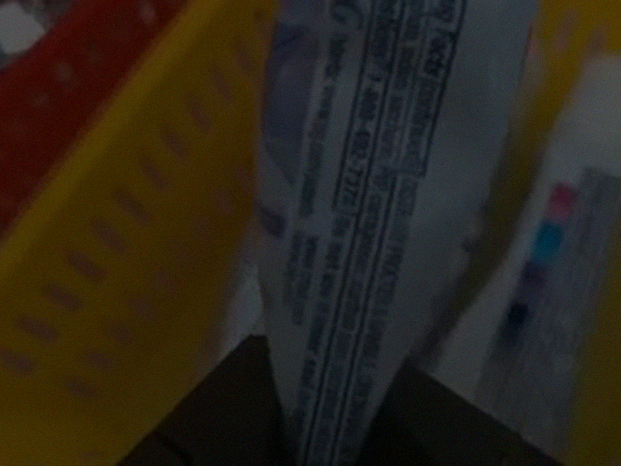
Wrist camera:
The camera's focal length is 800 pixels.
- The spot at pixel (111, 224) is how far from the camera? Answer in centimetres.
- 13.9 cm
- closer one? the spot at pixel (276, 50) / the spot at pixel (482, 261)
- The spot at pixel (276, 50)
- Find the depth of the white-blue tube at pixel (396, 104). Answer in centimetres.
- 7.6 cm
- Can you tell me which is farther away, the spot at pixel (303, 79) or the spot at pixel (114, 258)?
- The spot at pixel (114, 258)
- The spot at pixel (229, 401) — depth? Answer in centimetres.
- 8.2 cm
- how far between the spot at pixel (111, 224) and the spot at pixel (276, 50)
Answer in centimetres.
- 6.9 cm
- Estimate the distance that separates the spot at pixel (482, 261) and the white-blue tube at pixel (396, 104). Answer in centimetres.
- 9.1 cm
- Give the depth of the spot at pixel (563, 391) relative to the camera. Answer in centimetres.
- 15.0 cm
